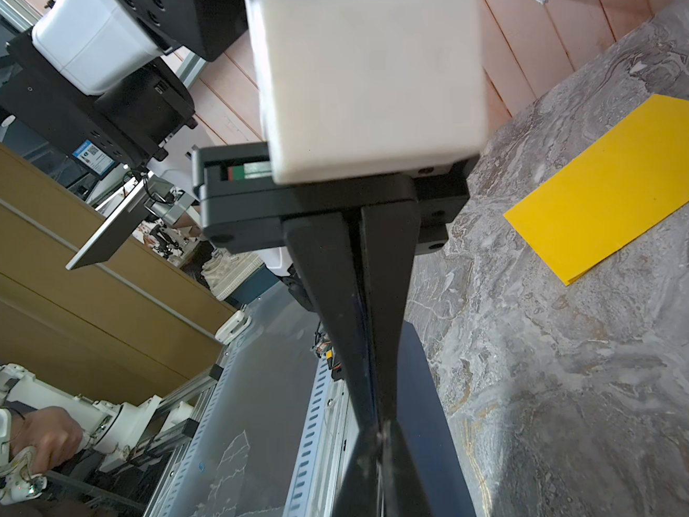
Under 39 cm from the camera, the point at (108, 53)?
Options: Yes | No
Yes
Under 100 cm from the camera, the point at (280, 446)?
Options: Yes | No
Yes
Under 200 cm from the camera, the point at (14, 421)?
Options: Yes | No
Yes
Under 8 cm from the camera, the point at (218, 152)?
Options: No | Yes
No
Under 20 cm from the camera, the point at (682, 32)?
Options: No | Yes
No
